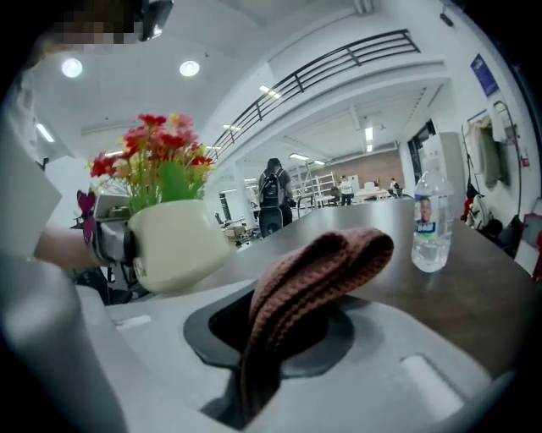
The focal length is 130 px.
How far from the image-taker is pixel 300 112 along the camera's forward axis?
2049 millimetres

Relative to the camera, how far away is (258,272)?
32.5 centimetres

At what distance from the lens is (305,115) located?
201.3cm
